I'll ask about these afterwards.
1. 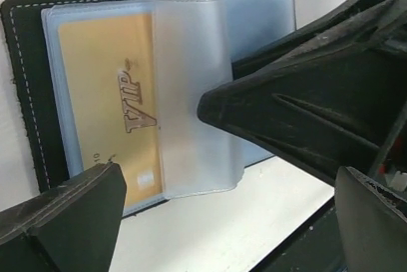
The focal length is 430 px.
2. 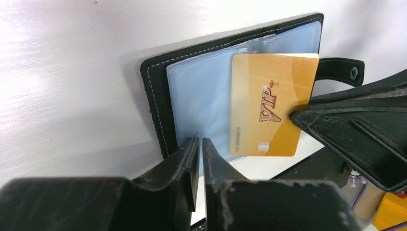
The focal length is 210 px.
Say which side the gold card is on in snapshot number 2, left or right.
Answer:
Right.
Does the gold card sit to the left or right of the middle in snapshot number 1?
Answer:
Left.
